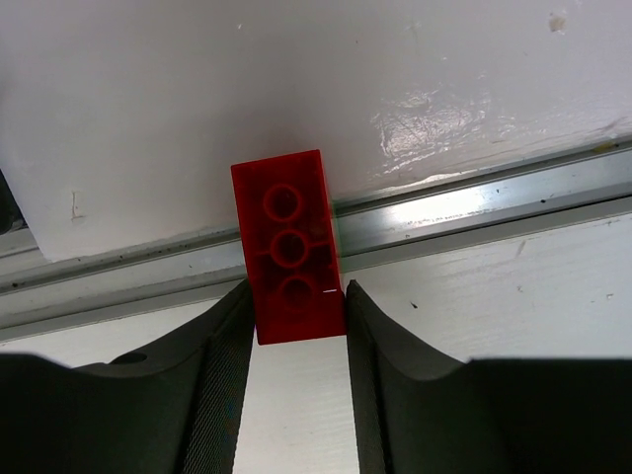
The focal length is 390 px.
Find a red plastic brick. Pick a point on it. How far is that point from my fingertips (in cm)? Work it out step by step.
Where the fingertips would meet: pixel (299, 286), depth: about 14.9 cm
Red plastic brick: pixel (283, 211), depth: about 13.4 cm
Forward = object depth - fingertip depth = 13.4 - 14.9 = -1.5 cm
Right of the fingertips: about -0.5 cm
Down from the fingertips: about -2.7 cm
Straight-line distance = sqrt(forward^2 + right^2 + down^2) = sqrt((-1.5)^2 + (-0.5)^2 + (-2.7)^2) = 3.1 cm
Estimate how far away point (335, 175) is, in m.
0.15
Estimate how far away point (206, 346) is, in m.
0.08
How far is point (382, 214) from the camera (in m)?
0.16
